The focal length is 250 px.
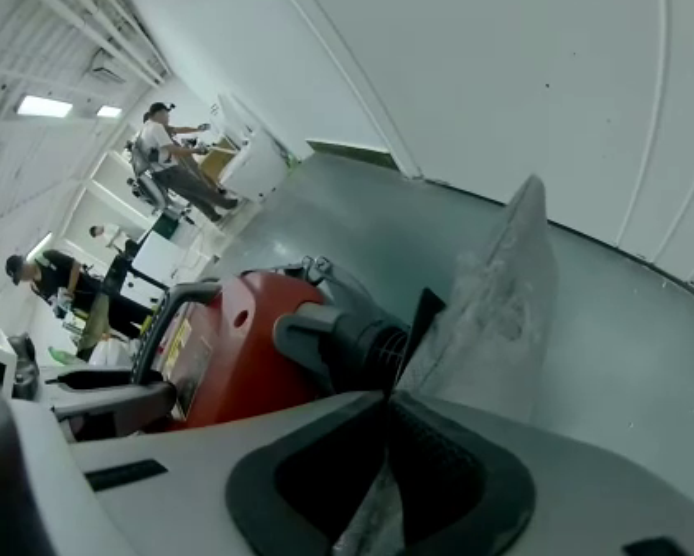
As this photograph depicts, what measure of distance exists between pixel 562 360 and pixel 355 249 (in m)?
0.624

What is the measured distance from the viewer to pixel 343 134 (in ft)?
3.141

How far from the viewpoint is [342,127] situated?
91.1 centimetres

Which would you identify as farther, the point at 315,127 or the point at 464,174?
the point at 315,127

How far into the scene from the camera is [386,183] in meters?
0.852

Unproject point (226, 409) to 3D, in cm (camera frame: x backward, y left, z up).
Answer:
(-13.5, 7.2, -7.6)

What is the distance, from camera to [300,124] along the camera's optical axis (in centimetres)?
126.1

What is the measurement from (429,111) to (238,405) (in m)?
0.587

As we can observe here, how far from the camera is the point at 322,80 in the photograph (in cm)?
68.3

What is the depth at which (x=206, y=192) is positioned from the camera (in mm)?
2775

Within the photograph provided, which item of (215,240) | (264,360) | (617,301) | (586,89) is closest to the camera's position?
(264,360)

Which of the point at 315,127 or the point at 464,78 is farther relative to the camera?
the point at 315,127

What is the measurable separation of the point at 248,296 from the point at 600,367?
0.522m

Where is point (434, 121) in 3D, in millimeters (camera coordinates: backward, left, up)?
(-469, -182, 348)

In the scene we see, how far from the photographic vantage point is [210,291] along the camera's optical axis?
0.704 feet

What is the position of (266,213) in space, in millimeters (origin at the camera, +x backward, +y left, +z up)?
(-1460, 487, 377)

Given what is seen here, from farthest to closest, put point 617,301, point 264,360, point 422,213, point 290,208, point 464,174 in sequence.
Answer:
point 290,208 → point 422,213 → point 464,174 → point 617,301 → point 264,360

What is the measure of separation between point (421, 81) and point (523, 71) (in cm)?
21.7

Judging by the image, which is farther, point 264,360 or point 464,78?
point 464,78

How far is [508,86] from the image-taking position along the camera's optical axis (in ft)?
0.876

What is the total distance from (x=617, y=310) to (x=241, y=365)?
0.558 m

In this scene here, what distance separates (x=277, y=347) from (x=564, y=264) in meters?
0.537

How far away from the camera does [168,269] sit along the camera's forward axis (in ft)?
11.750
